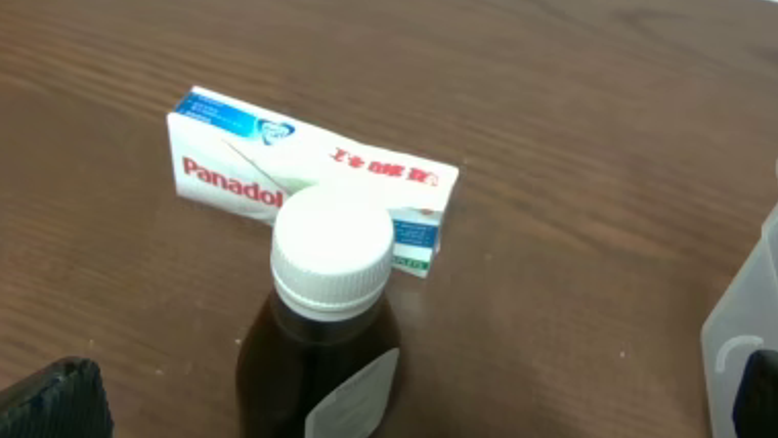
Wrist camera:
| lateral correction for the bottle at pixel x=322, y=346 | Left. |
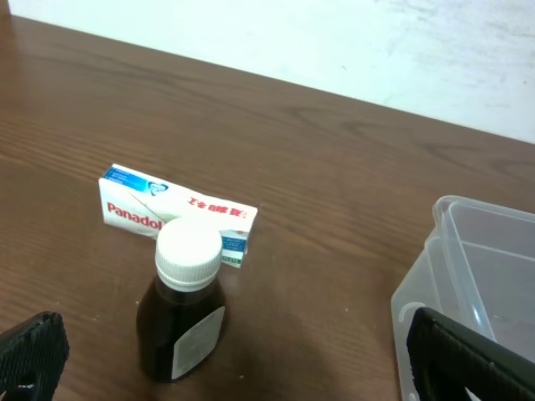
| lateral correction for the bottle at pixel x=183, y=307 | Left. |
